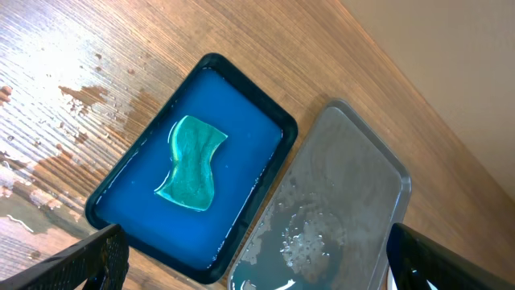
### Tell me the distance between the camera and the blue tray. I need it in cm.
35.8 cm

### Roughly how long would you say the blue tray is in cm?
28.0 cm

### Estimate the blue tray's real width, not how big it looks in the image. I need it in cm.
19.8 cm

